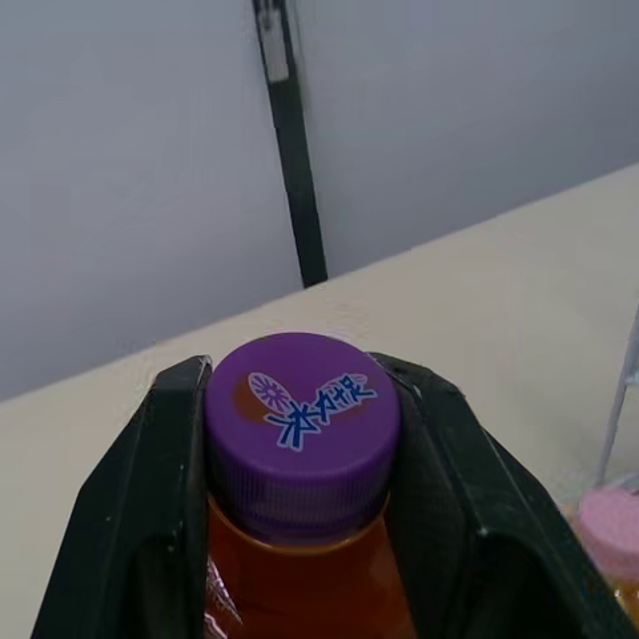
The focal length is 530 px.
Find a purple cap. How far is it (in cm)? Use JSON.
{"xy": [301, 406], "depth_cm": 7.6}
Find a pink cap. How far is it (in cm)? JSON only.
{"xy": [621, 529], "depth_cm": 19.3}
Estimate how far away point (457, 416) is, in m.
0.070
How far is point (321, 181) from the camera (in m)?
0.784
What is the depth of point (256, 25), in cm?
62.4
